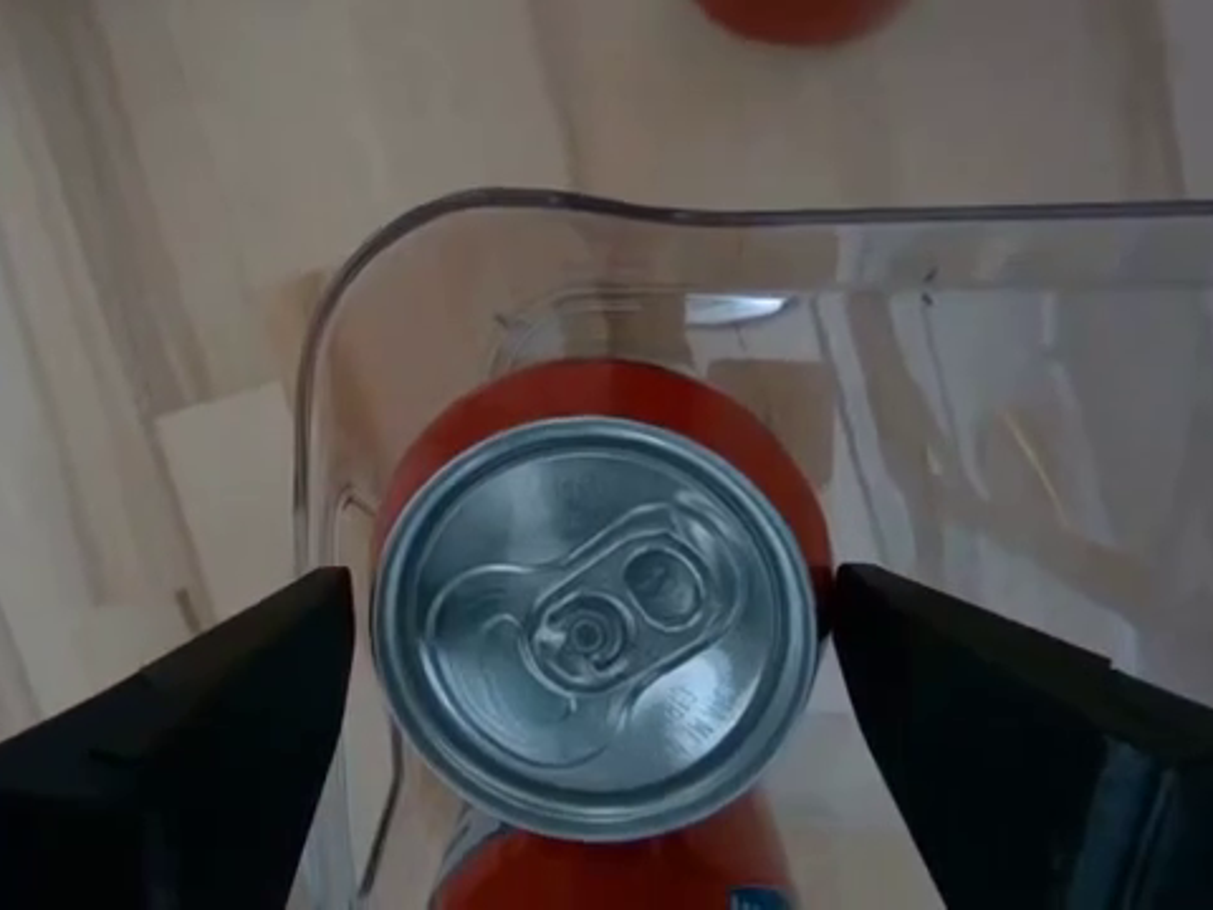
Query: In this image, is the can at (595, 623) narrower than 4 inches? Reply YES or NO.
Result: YES
